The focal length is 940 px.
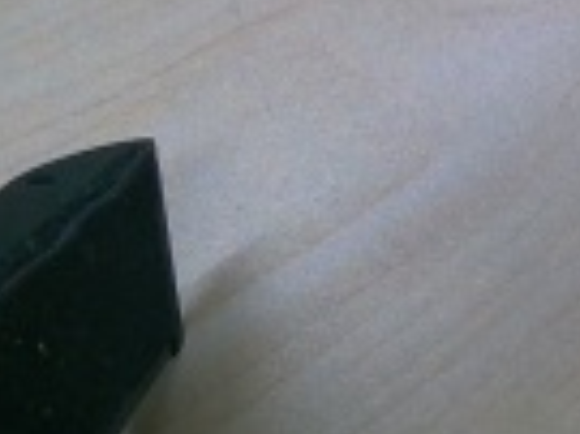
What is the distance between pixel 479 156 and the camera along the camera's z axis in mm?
112

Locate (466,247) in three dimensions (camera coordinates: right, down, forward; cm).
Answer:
(2.1, 0.4, 10.9)

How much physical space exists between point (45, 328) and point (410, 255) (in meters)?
0.046

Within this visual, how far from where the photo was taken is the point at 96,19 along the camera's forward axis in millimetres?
130

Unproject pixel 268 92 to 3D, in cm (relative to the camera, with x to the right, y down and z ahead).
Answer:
(-0.2, -1.6, 12.1)

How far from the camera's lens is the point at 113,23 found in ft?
0.425

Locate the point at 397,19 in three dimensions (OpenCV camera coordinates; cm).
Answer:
(1.4, -2.6, 12.2)

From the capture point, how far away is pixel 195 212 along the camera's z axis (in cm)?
11.8

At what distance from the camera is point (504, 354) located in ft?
0.340

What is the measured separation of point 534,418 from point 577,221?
24 millimetres

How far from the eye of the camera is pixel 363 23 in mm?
122

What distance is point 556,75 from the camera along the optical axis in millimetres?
114

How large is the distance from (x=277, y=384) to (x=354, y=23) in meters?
0.047

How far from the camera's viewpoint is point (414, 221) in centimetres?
11.1

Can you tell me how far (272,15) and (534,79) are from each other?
0.117ft

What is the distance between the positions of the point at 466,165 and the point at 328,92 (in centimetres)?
2.0

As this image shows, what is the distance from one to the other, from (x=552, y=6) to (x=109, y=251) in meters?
0.066

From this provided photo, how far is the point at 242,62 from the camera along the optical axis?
0.406 ft
